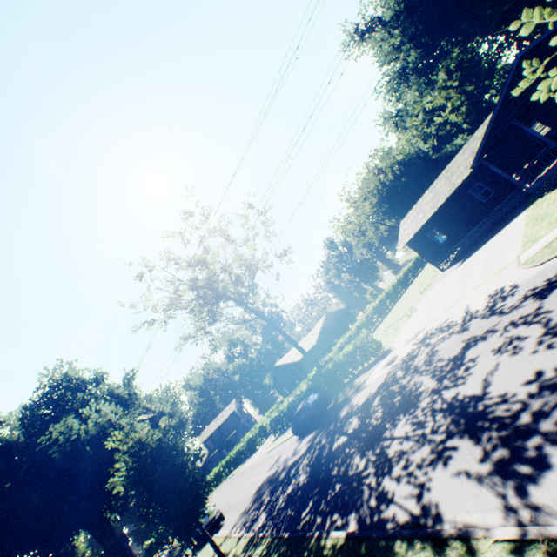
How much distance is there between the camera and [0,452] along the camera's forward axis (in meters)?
30.9

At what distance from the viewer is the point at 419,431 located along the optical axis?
309 inches

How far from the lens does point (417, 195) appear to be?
51.8m

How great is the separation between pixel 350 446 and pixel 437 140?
2795 inches

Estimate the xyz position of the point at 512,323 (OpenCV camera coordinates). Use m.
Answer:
(6.96, 1.33, 8.29)

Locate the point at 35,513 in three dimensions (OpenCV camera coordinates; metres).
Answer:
(-22.85, 22.11, 26.16)

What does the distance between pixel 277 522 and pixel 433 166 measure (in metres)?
53.1

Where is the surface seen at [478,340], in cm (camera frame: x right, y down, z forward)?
(662, 206, 923)

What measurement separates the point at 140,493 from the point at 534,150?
33.0 metres

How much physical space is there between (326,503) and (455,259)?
25.1m

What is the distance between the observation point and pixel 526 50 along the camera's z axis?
15305 mm

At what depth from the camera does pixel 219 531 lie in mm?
19078

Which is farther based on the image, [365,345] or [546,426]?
[365,345]

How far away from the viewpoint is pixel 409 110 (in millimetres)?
58688

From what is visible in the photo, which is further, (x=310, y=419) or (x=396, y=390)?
(x=310, y=419)

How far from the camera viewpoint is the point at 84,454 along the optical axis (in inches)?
1198

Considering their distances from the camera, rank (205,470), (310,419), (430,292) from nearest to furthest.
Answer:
(310,419) < (430,292) < (205,470)

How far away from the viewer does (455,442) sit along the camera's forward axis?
6.24 metres

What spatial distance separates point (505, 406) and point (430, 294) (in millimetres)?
19508

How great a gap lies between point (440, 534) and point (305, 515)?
684 cm

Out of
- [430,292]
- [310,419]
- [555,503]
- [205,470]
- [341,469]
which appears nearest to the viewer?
[555,503]

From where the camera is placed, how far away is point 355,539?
6285 mm

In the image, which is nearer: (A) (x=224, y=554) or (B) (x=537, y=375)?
(B) (x=537, y=375)
